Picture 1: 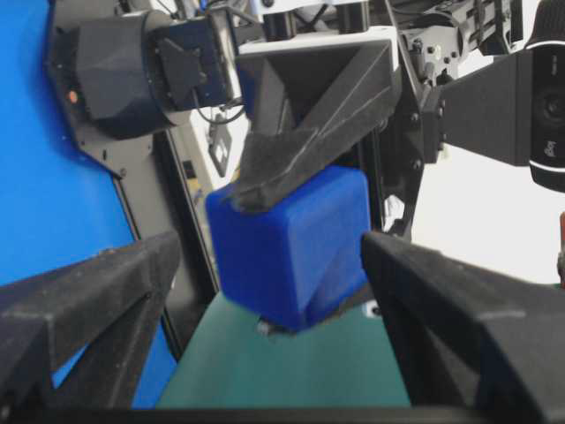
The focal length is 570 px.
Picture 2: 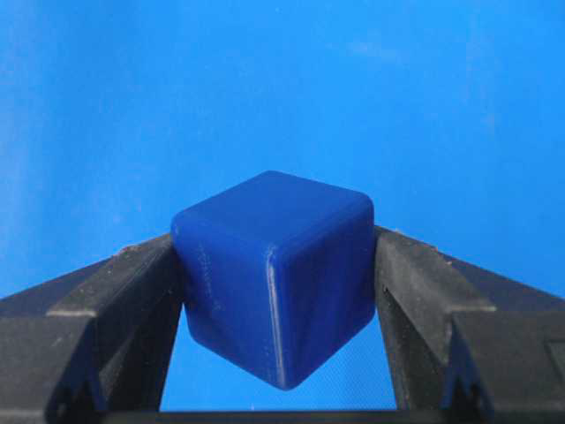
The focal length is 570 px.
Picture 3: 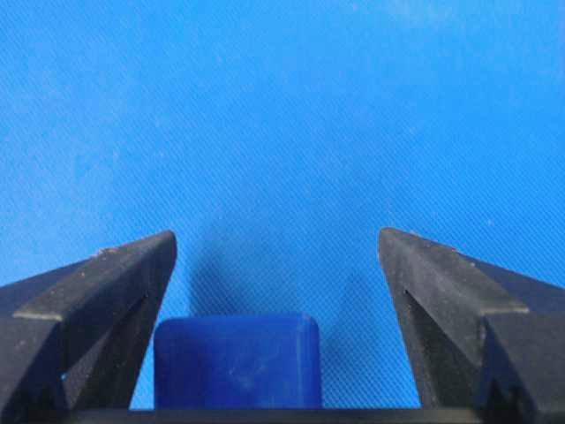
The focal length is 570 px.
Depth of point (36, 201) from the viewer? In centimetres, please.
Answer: Roughly 17.6 cm.
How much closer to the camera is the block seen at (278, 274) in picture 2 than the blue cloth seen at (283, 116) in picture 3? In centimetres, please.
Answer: 7.0 cm.
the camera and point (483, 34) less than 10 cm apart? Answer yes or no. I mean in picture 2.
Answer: No.
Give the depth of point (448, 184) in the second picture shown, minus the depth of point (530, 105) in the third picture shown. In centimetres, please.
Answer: 9.2 cm.
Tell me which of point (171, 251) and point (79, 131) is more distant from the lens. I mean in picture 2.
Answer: Point (79, 131).
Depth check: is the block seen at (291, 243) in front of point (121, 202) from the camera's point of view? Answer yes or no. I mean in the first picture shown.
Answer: Yes.
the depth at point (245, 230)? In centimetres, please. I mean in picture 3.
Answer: Roughly 17.8 cm.
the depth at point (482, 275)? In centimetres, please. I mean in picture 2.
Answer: Roughly 11.3 cm.
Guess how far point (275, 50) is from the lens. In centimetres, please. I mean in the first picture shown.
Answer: Roughly 23.2 cm.
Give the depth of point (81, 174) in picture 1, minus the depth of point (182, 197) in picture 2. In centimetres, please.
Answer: 31.0 cm.
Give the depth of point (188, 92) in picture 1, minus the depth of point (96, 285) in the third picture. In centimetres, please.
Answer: 47.6 cm.
